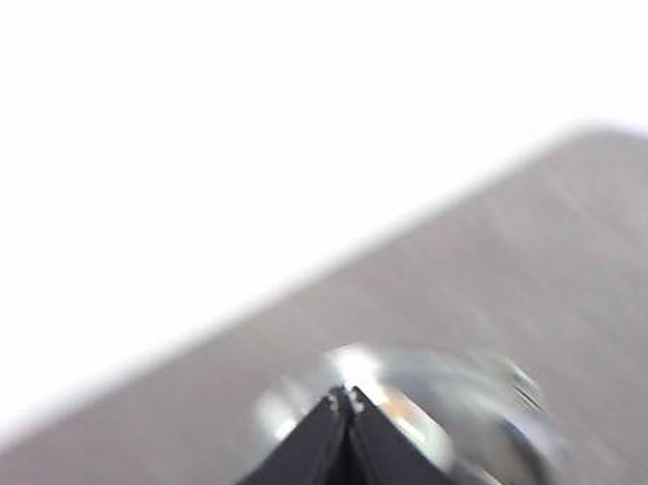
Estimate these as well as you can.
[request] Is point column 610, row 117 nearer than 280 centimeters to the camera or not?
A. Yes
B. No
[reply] A
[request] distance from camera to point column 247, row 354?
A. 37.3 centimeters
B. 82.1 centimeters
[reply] B
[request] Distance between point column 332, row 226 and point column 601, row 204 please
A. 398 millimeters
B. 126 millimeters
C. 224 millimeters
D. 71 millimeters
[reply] A
